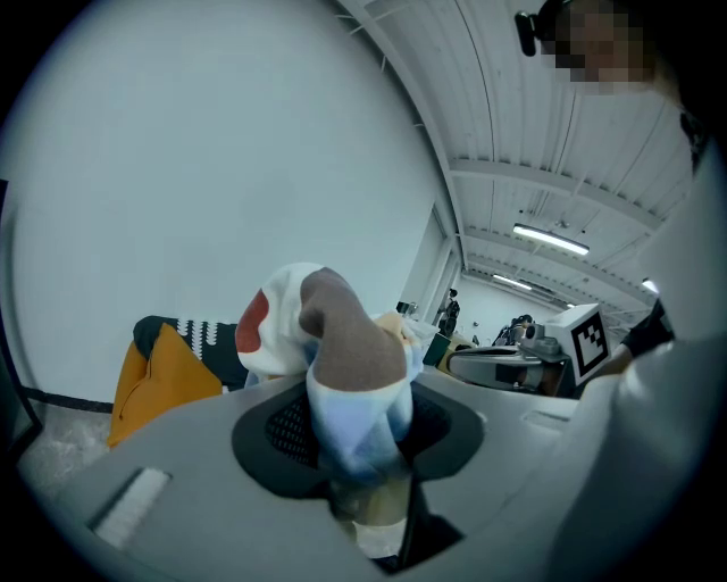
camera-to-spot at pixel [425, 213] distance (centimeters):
193.2
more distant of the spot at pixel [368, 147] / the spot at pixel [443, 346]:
spot at pixel [443, 346]
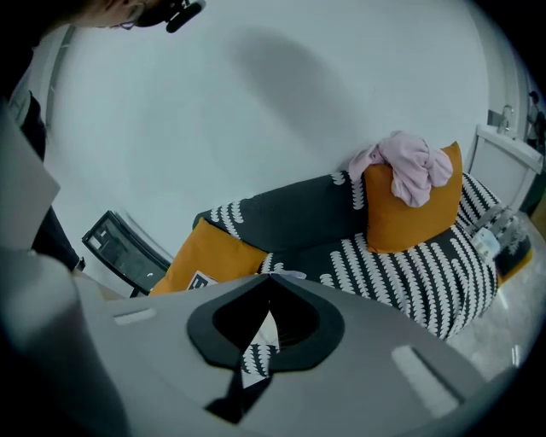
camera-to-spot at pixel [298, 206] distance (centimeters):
52.9
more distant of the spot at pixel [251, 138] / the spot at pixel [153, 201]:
spot at pixel [153, 201]
